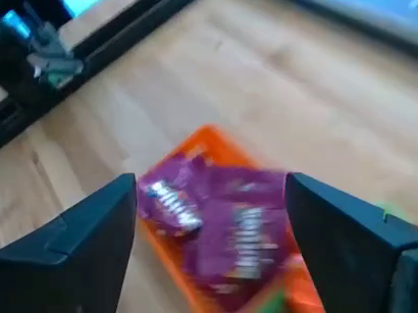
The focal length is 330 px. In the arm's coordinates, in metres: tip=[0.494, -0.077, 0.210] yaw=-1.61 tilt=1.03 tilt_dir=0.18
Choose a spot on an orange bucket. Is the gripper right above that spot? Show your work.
Orange bucket: at (204, 137)
Where the gripper would land: (283, 284)
Gap right in the picture ≈ -0.053 m
Gap up in the picture ≈ 0.139 m
Picture right, in the arm's axes = (cos(yaw), sin(yaw)) = (cos(-1.61), sin(-1.61)) = (-0.039, -0.999)
Picture up, in the arm's axes = (-sin(yaw), cos(yaw)) = (0.999, -0.039)
Move = gap right × picture right + gap up × picture up = -0.053 × (-0.039, -0.999) + 0.139 × (0.999, -0.039) = (0.141, 0.048) m
New position = tip + move = (0.494, -0.077) + (0.141, 0.048) = (0.635, -0.029) m
Length of the move = √(0.141² + 0.048²) = 0.149 m
Lined up (within 0.02 m)? 0.149 ≥ 0.02, so no
